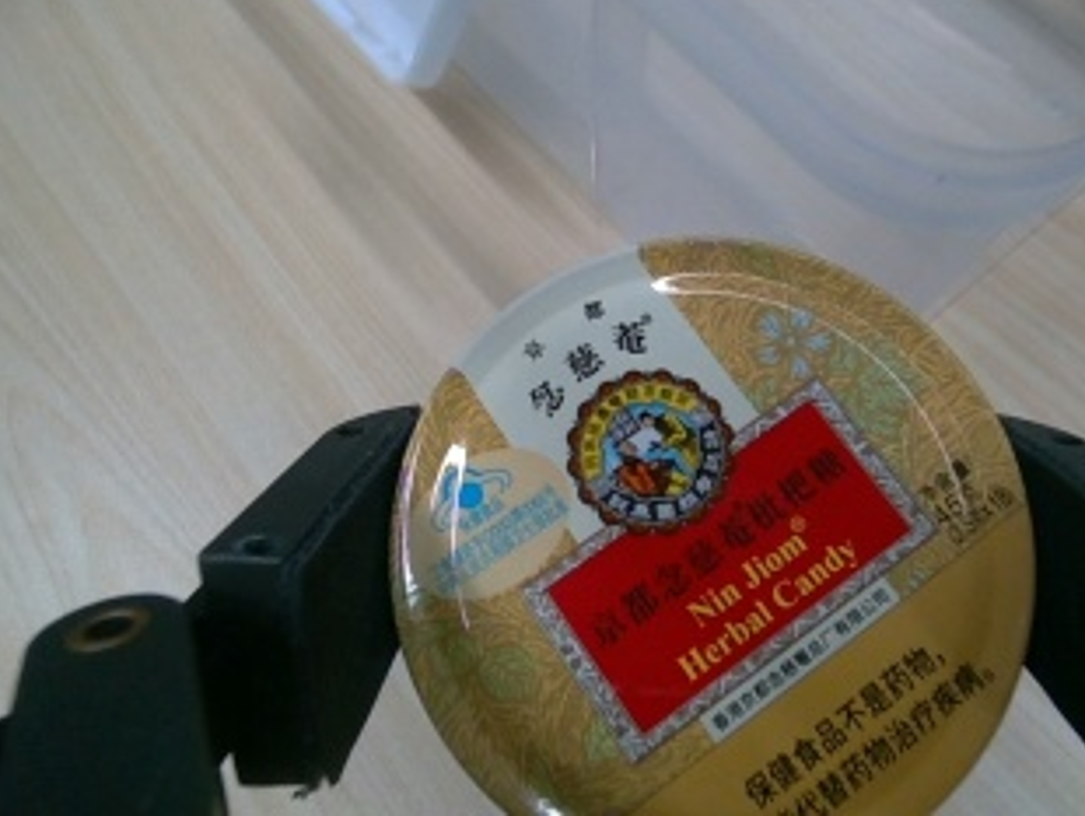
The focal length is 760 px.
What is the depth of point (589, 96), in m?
0.255
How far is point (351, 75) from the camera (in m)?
0.254
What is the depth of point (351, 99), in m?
0.251
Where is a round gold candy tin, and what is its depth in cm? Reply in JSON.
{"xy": [715, 544], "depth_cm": 7.1}
